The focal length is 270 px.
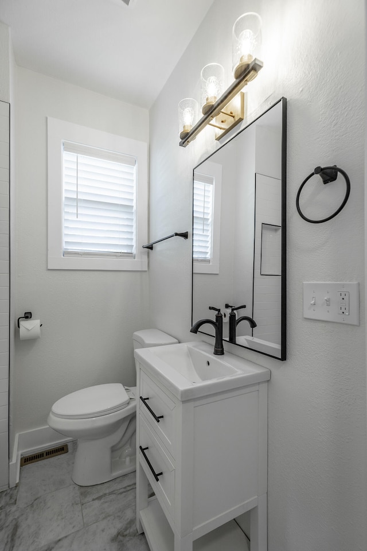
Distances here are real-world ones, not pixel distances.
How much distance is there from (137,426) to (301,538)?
0.75 meters

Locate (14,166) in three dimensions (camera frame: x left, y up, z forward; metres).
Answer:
(1.09, 0.70, 1.72)

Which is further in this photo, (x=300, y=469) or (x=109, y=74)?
(x=109, y=74)

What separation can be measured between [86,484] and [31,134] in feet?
7.55

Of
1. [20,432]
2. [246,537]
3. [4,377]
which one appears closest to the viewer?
[246,537]

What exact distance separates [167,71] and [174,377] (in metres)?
2.05

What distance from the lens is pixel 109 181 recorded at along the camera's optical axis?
217 cm

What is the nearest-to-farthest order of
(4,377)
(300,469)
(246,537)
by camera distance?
(300,469) < (246,537) < (4,377)

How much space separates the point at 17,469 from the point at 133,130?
8.43 ft

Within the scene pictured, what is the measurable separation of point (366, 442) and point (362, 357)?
0.21m

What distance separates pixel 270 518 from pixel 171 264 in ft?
4.61

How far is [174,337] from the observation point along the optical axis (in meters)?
1.85

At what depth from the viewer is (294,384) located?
93 centimetres

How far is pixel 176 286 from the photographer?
1840 mm

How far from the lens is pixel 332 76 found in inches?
31.9

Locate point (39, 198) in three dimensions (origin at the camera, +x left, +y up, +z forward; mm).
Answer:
(1030, 549, 1919)

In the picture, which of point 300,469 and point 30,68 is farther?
point 30,68

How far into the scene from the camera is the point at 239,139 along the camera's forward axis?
1.20 m

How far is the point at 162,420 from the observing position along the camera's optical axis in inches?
40.2

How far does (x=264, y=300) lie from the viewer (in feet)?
3.48

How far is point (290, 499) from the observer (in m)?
0.93

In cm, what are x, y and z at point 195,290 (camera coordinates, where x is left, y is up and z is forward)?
(-7, -9, 158)
